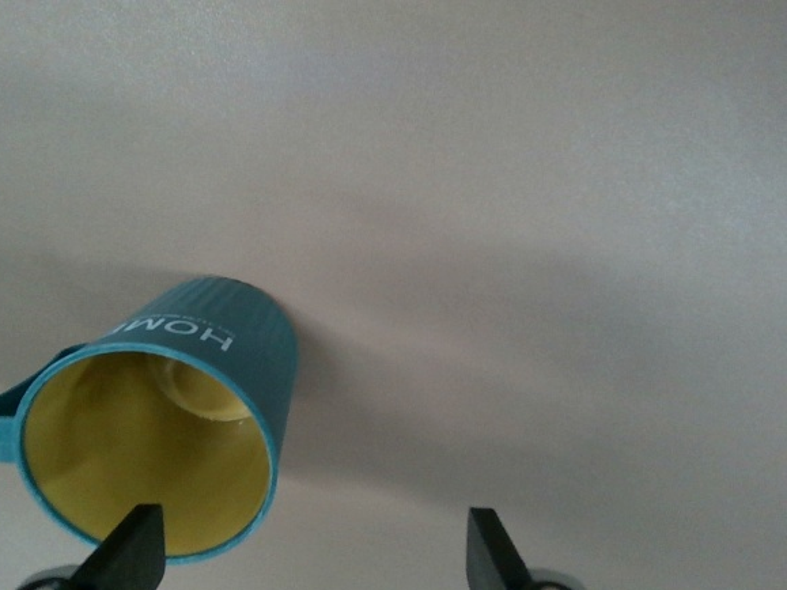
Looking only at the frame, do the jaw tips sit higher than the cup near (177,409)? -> No.
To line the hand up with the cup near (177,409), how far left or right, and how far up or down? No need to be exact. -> Adjust 8 centimeters to the left and 1 centimeter up.
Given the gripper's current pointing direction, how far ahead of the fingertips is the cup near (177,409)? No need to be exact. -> Approx. 10 centimeters.
